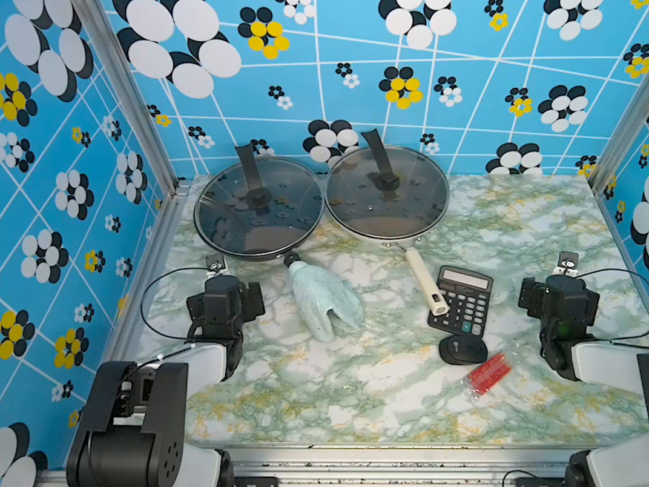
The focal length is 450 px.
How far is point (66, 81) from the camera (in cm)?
84.2
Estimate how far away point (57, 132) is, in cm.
81.8
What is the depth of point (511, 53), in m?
0.985
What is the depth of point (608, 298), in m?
0.997
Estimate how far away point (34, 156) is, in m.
0.759
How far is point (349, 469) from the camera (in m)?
0.814
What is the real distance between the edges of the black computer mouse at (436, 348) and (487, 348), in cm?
10.6
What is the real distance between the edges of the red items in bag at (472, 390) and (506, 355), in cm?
10.0
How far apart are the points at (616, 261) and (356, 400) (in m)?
0.697
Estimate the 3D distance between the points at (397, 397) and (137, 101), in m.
0.876
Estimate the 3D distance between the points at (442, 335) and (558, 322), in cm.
27.0
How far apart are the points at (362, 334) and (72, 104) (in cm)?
73.6
